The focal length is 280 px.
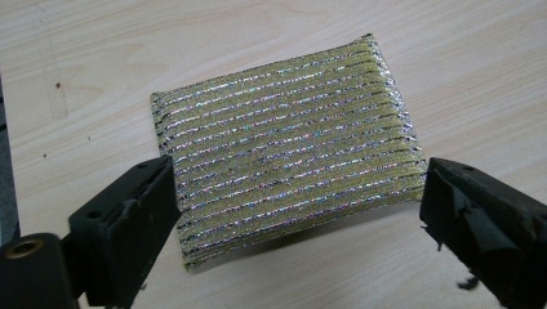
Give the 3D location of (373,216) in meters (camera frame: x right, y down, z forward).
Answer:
(0.052, 0.032, 0.146)

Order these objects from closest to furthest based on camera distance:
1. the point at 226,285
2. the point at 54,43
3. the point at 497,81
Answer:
the point at 226,285 → the point at 497,81 → the point at 54,43

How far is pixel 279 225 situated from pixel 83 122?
0.135 metres

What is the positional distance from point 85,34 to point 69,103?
0.050 metres

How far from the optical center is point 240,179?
140 mm

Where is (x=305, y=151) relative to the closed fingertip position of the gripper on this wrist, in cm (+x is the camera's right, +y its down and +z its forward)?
(0.6, -0.9, 2.9)

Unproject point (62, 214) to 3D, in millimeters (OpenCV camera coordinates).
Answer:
(-119, 34, 156)

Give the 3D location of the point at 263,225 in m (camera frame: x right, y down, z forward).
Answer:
(-0.005, 0.034, 0.132)

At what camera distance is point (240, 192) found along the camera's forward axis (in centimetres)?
13.8

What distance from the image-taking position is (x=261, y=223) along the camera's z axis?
0.434 feet

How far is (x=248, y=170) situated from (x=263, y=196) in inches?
0.61

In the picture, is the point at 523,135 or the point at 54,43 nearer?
the point at 523,135

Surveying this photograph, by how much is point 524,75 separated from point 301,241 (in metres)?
0.160

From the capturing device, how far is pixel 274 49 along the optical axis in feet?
0.568

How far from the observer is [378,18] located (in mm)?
174

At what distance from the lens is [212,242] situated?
13.2cm

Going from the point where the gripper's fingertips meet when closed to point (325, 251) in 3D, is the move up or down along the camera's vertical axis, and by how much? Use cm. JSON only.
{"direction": "down", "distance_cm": 4.2}

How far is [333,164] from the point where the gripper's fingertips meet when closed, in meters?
0.033

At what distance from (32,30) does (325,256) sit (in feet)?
0.777

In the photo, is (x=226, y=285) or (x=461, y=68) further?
(x=461, y=68)

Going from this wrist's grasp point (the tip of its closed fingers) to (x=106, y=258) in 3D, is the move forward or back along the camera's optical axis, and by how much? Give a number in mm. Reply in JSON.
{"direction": "back", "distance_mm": 54}

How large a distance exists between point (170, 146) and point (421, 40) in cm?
16.0

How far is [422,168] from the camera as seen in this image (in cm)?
13.5

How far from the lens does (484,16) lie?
0.171 m

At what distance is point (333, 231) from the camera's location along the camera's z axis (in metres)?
0.145

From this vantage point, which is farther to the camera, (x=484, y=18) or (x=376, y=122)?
(x=484, y=18)

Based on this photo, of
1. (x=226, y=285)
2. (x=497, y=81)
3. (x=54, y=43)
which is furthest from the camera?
(x=54, y=43)
